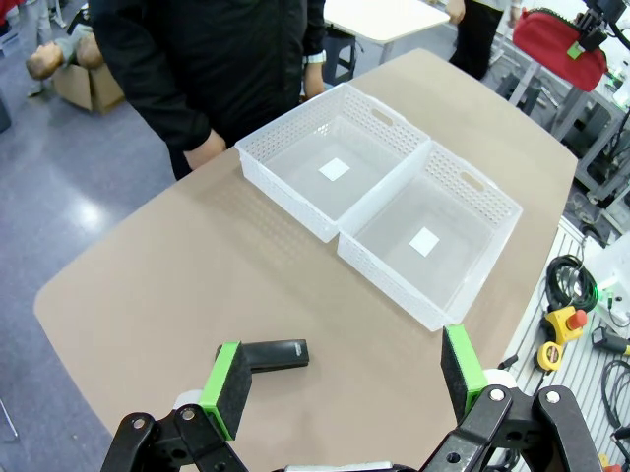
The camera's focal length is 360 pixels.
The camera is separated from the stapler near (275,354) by seventeen inches.
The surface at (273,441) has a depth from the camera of sixteen inches.
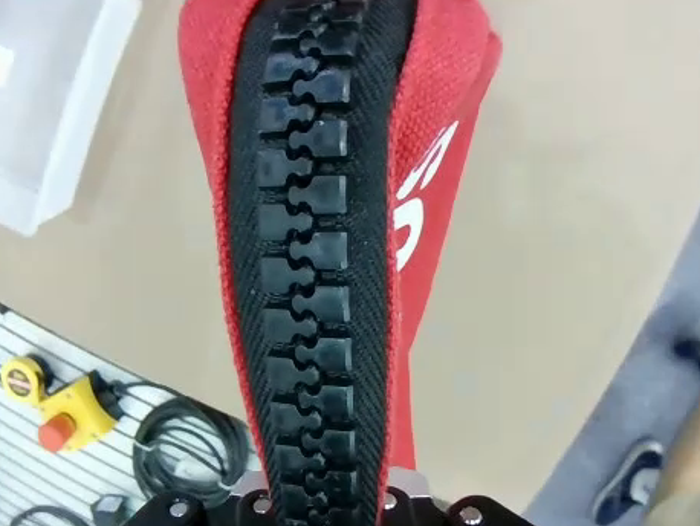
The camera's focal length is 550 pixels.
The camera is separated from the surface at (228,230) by three inches.
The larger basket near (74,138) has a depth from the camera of sixteen inches.
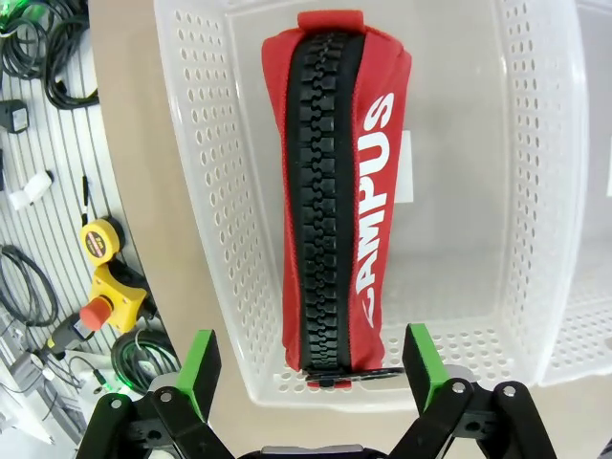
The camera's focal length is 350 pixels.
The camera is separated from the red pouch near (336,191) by five inches.
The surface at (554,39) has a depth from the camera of five inches.
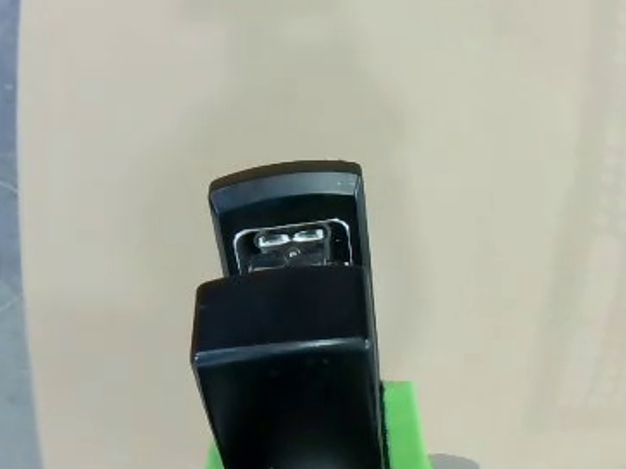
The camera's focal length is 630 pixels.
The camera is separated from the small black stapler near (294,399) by four inches.
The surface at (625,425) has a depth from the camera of fifteen inches.
